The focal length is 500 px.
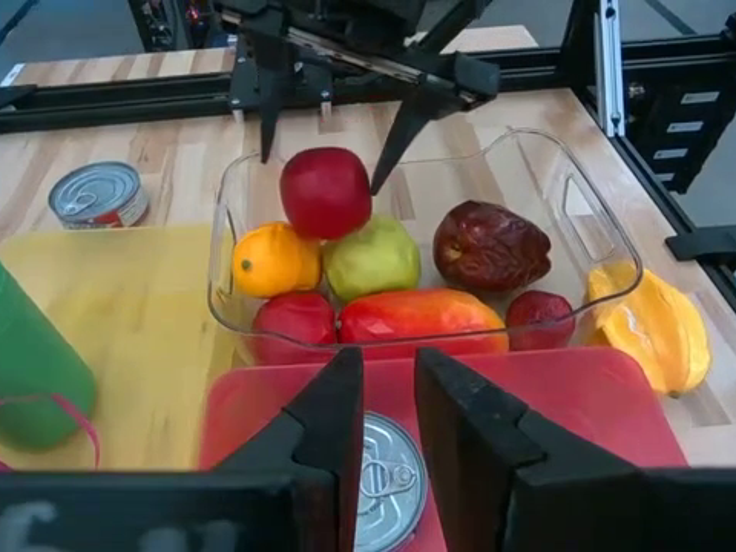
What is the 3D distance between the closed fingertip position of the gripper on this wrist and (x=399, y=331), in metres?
0.216

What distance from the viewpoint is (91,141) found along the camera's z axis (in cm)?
57.6

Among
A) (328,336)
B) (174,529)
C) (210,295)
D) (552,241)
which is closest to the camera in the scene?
(174,529)

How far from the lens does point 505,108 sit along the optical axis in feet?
1.975

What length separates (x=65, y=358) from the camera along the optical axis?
0.320m

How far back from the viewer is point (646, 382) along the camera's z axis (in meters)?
0.290

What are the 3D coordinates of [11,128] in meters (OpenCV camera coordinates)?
(-0.440, -0.182, 0.590)

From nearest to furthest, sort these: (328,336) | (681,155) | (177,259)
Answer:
1. (328,336)
2. (177,259)
3. (681,155)

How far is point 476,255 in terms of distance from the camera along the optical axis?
374 millimetres

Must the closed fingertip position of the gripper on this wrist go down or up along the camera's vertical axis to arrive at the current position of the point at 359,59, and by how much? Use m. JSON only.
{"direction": "up", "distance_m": 0.154}

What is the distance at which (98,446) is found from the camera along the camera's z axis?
0.331m

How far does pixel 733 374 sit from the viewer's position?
36.3 centimetres

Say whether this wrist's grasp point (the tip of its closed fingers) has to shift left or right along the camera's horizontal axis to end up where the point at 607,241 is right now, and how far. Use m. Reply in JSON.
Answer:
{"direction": "right", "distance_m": 0.156}

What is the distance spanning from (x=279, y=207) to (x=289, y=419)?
43.0cm

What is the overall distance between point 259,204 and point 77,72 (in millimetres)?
420

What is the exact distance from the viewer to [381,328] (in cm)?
32.7

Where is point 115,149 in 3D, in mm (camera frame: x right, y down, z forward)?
(-294, -147, 566)

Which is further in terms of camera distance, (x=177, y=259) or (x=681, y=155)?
(x=681, y=155)

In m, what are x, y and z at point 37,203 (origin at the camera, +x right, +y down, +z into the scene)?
(-0.347, -0.076, 0.504)

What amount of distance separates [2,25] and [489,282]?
3711mm

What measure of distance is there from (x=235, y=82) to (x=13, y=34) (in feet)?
10.214

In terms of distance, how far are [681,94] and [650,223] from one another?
0.290m

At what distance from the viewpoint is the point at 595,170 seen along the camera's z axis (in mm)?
519

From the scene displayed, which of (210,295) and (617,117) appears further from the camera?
(617,117)

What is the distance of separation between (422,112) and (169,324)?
256mm

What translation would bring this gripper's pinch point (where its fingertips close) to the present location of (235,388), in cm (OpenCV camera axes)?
(-8.6, 4.8, 18.8)

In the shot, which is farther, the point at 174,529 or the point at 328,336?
the point at 328,336
